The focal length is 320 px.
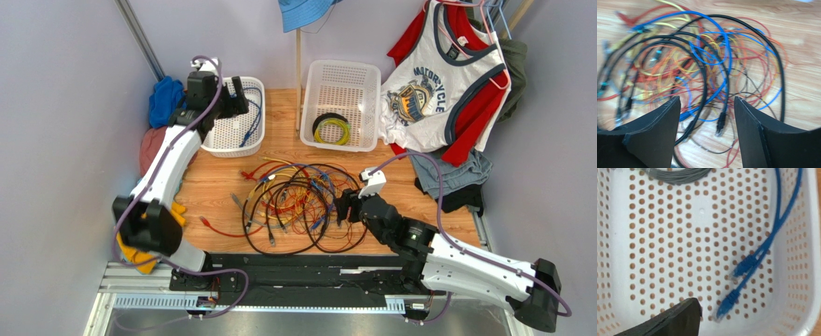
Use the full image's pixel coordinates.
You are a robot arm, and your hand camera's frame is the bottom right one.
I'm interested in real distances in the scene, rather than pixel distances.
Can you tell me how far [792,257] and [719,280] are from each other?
3.66 inches

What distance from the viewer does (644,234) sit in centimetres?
40.5

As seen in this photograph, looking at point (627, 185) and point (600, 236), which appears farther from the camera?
point (627, 185)

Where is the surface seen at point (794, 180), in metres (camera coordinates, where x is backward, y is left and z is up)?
(-0.362, -0.099, 0.083)

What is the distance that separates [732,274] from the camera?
38.5 cm

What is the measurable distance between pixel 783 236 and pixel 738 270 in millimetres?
69

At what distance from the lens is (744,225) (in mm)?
405

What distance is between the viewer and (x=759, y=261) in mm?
371

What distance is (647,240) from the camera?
0.404 m

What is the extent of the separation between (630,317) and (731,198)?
7.20 inches

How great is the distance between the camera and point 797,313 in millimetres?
324

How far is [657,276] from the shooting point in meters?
0.395

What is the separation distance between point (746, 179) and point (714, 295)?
0.154 m

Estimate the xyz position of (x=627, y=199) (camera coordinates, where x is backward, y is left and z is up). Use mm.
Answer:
(-412, 90, 60)

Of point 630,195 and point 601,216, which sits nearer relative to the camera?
point 601,216

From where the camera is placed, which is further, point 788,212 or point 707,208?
point 707,208

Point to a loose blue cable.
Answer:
[779,184]

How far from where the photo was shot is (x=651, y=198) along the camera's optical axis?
1.357 ft
